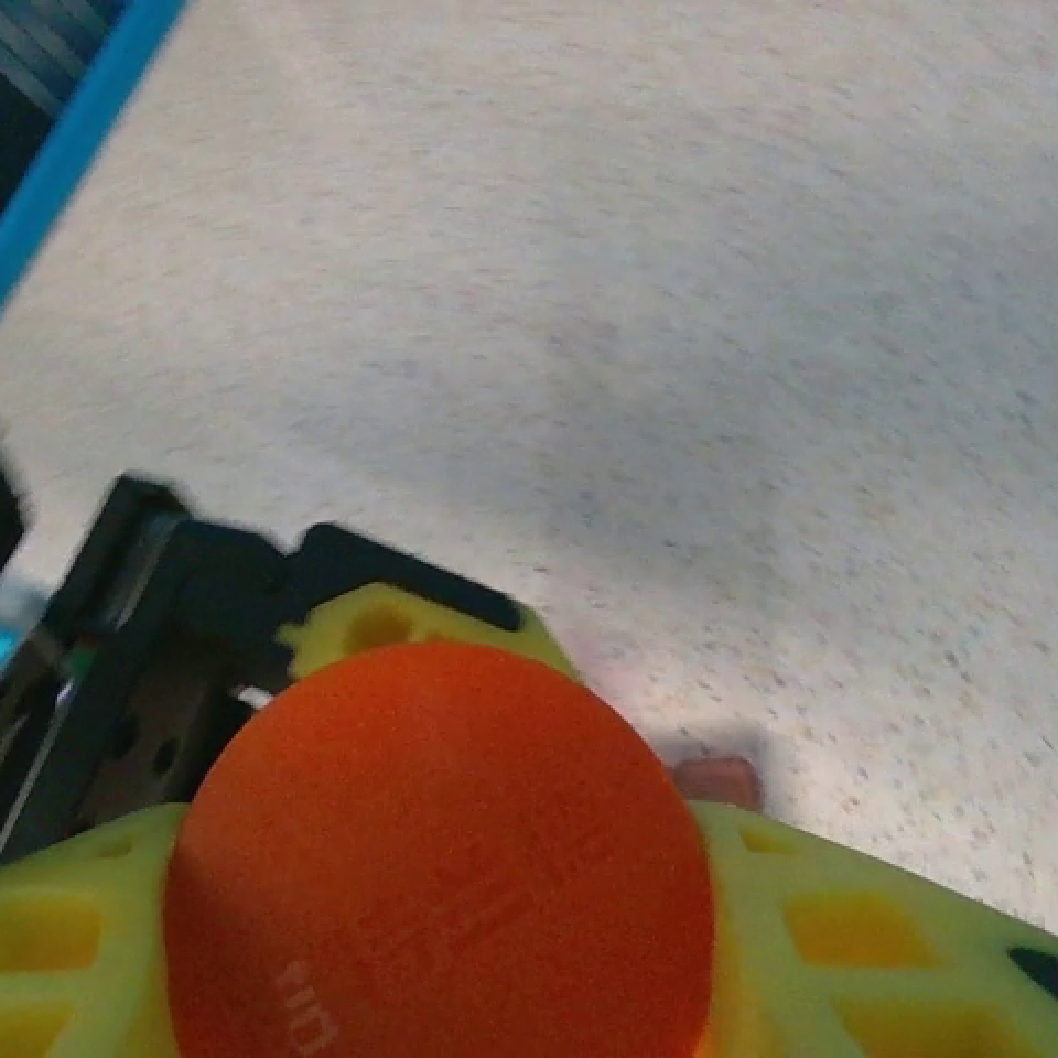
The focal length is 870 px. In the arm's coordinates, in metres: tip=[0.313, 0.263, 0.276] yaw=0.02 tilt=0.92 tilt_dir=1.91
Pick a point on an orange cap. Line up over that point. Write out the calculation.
Orange cap: at (439, 871)
Spot straight below the gripper: (443, 858)
Gap right in the image ~ 0.010 m
Gap up in the image ~ -0.002 m
Image right, in the arm's axes = (cos(yaw), sin(yaw)) = (cos(0.02), sin(0.02)) = (1.000, 0.020)
Image up, in the arm's axes = (-sin(yaw), cos(yaw)) = (-0.020, 1.000)
Move = gap right * image right + gap up * image up = 0.010 * (1.000, 0.020) + (-0.002) * (-0.020, 1.000) = (0.010, -0.002) m
New position = tip + move = (0.313, 0.263) + (0.010, -0.002) = (0.323, 0.261) m
Length of the move = sqrt(0.010**2 + (-0.002)**2) = 0.010 m
Already lined up (within 0.02 m)? 0.010 < 0.02, so yes
